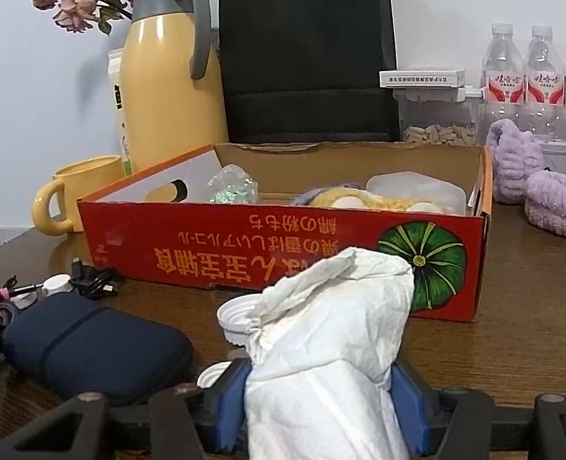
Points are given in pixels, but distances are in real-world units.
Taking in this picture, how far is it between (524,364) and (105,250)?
0.33 metres

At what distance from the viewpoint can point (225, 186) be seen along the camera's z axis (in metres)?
0.45

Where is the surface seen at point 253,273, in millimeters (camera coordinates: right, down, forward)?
(-21, 30, 302)

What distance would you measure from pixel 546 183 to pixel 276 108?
0.39 m

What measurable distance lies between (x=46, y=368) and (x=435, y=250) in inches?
9.05

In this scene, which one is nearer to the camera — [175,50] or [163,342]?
[163,342]

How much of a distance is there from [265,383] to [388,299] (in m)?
0.04

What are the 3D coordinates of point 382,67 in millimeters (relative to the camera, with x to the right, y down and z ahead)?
(126, -215, 543)

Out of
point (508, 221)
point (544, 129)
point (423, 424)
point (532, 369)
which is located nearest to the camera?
point (423, 424)

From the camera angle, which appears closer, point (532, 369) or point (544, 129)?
point (532, 369)

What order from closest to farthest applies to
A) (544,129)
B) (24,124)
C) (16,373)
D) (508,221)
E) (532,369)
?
1. (532,369)
2. (16,373)
3. (508,221)
4. (544,129)
5. (24,124)

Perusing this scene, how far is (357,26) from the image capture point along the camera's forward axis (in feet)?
1.77

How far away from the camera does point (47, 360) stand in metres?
0.21

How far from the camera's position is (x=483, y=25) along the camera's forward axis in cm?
56.9

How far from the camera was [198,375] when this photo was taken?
23.3cm

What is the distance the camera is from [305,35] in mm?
580

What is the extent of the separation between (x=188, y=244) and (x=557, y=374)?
0.26 metres

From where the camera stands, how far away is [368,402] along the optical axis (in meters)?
0.10

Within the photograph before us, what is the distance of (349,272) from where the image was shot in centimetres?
14.0

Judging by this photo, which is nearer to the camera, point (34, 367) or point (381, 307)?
point (381, 307)

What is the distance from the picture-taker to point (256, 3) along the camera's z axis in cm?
59.4

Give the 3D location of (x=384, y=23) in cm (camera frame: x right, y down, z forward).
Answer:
(13.0, -28.0, 53.6)

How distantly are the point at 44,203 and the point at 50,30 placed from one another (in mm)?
680
